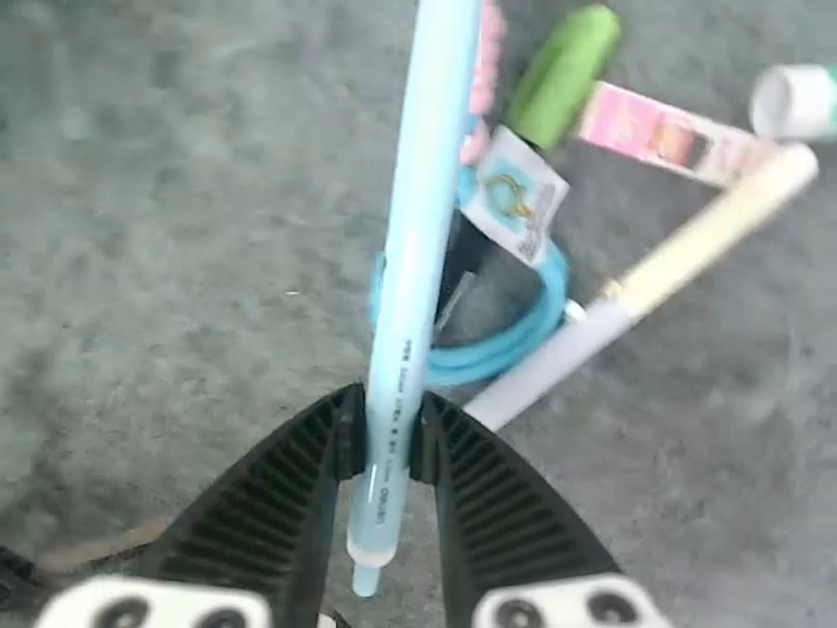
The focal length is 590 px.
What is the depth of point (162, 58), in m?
0.162
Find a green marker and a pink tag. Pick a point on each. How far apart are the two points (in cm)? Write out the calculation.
Green marker: at (564, 67), depth ≈ 16.4 cm
Pink tag: at (655, 131), depth ≈ 16.7 cm
Difference in the image plane ≈ 3.1 cm
Depth difference = 16.7 - 16.4 = 0.3 cm
Total distance = √(difference in the image plane² + depth difference²) = √(3.1² + 0.3²) = 3.1 cm
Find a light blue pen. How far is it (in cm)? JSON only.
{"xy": [421, 249], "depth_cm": 11.6}
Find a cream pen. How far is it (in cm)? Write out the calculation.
Location: (668, 270)
Edge pixels: (629, 269), (658, 305)
Apparent size = √((658 - 629)² + (305 - 269)²) = 46 px
Actual size ≈ 1.3 cm
Depth = focal length · actual size / apparent size = 590 · 1.3 / 46 = 16.7 cm
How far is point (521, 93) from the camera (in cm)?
17.3
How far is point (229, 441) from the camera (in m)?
0.191
